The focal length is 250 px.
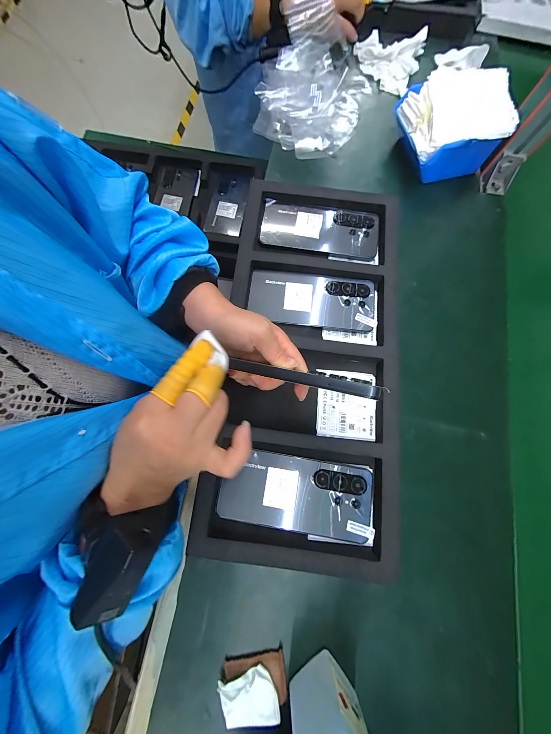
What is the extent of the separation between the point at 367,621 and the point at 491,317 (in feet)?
1.37

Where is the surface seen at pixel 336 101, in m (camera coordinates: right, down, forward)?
(0.107, -0.465, 0.439)

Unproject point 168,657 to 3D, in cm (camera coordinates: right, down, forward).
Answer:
(-11.1, 30.3, 26.1)

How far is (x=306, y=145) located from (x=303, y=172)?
0.152ft

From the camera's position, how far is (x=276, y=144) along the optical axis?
42.6cm

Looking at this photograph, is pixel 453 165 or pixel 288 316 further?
pixel 453 165

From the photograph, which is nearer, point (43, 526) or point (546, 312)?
point (43, 526)

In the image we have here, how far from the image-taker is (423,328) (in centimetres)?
35.0

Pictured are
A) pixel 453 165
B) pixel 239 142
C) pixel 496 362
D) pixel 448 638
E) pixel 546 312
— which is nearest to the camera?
pixel 448 638

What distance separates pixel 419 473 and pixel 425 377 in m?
0.12

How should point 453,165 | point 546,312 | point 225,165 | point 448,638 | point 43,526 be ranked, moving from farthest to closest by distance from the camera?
point 546,312 → point 225,165 → point 453,165 → point 448,638 → point 43,526

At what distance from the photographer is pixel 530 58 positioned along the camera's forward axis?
0.54 m

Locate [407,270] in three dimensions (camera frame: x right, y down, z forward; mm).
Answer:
(196, -143, 370)

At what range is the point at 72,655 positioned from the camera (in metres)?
0.17

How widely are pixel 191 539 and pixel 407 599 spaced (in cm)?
24.5

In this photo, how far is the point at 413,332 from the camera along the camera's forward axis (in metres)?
0.34

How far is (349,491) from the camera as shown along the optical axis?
281 mm

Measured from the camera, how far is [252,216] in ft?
1.18

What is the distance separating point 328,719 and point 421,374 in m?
0.34

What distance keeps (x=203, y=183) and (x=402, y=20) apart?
1.629 feet

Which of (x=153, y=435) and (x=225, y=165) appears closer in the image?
(x=153, y=435)

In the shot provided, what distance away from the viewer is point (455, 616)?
0.885 feet

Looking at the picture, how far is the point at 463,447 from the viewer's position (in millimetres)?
315
